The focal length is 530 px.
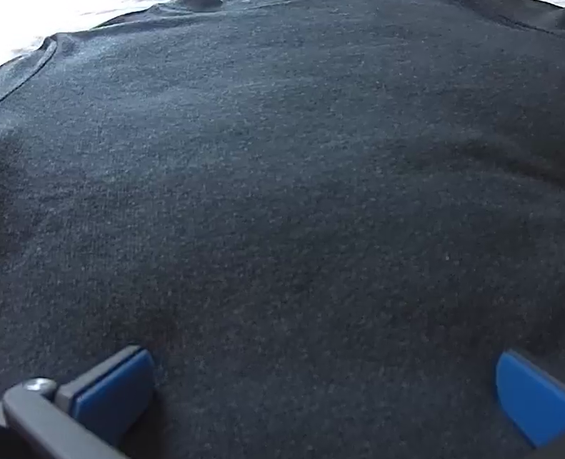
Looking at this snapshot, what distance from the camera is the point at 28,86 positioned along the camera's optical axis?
1.054 ft

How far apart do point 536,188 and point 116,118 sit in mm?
212

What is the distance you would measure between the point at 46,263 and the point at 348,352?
4.53 inches

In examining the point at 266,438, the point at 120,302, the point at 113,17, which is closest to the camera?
the point at 266,438

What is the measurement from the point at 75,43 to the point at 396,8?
259mm

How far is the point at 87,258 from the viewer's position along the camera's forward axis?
0.19 metres

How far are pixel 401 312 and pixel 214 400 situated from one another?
61mm

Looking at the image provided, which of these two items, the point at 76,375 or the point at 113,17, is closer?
the point at 76,375

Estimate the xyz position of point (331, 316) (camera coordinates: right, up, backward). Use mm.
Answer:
(14, -26, -158)

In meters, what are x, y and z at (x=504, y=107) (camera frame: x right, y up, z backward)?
(0.115, 0.064, -0.257)

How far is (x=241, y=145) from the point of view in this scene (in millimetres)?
240

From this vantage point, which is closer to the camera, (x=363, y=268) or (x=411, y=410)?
(x=411, y=410)

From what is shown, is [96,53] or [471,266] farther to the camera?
[96,53]

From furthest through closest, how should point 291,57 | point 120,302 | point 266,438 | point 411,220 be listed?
point 291,57 → point 411,220 → point 120,302 → point 266,438

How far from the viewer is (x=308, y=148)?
23.3 cm

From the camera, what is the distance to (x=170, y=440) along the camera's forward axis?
0.13m

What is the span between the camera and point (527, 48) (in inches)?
12.29

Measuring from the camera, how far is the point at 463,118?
9.84 inches

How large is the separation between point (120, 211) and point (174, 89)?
0.12 meters

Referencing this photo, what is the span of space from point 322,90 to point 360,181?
0.305ft

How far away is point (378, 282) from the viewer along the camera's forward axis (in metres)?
0.17

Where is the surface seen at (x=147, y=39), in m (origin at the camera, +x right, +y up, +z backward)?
(-0.102, 0.140, -0.370)

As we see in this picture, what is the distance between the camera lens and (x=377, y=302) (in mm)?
160
